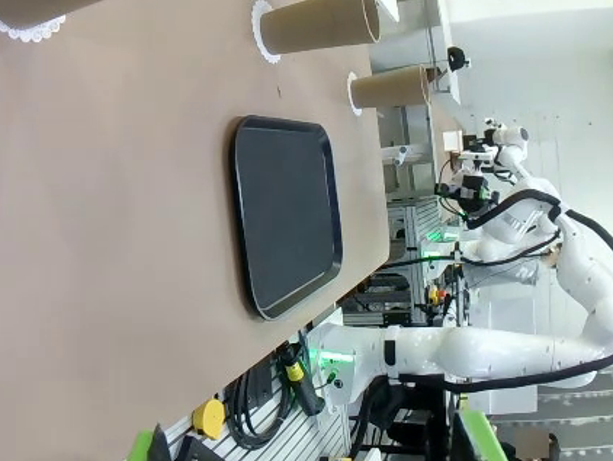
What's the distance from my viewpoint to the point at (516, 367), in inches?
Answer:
41.5in
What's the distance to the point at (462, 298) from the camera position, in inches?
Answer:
124.7in
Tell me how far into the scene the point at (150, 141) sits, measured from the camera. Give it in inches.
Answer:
19.2in
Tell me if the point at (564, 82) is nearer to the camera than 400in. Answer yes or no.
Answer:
Yes
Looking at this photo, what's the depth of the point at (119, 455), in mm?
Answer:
412mm
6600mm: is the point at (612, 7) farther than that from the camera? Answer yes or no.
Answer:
No
